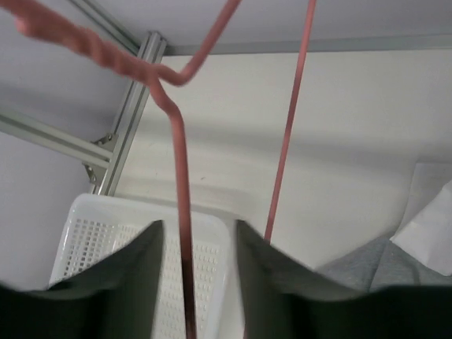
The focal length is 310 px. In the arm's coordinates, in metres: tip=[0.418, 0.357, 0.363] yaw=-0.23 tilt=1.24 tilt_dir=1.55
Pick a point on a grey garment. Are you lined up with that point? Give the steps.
Grey garment: at (377, 265)
Where the gripper would land, going straight down: (324, 267)
Offset right in the image: about 0.067 m
Offset up in the image: about 0.000 m
Image right, in the arm's axes = (cos(yaw), sin(yaw)) = (cos(-0.23), sin(-0.23)) = (0.974, -0.228)
Image up, in the arm's axes = (-sin(yaw), cos(yaw)) = (0.228, 0.974)
Move = offset right * image right + offset up * image up = 0.067 * (0.974, -0.228) + 0.000 * (0.228, 0.974) = (0.065, -0.015) m
Goal = tip + move = (0.418, 0.357) + (0.065, -0.015) = (0.483, 0.342) m
Distance to move = sqrt(0.065^2 + (-0.015)^2) = 0.067 m
Lined up (within 0.02 m)? 0.067 >= 0.02, so no
